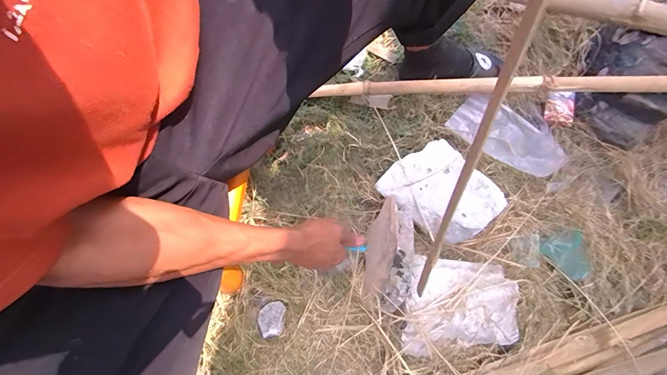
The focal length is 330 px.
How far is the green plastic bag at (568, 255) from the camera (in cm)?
61.9
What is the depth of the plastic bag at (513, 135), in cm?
65.5
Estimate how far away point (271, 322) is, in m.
0.60
